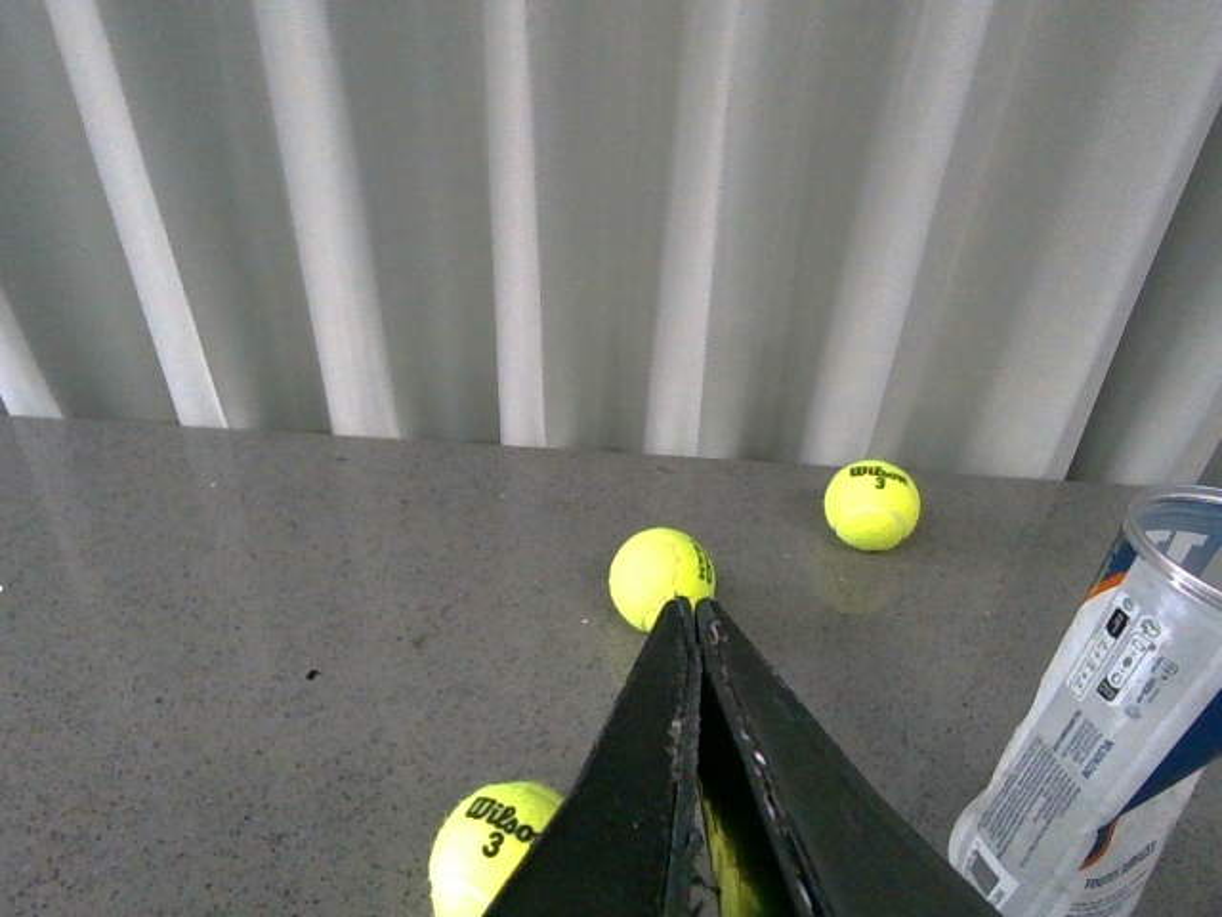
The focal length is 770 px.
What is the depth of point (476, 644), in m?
0.472
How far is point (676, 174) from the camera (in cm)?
56.6
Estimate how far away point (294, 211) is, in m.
0.583
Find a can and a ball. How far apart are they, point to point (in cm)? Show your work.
Can: at (1062, 839), depth ~ 28.0 cm
Ball: at (871, 501), depth ~ 55.0 cm
Difference across the image ~ 11.6 cm
Depth difference = 55.0 - 28.0 = 27.0 cm
Straight-line distance = sqrt(difference across the image**2 + depth difference**2) = sqrt(11.6**2 + 27.0**2) = 29.4 cm
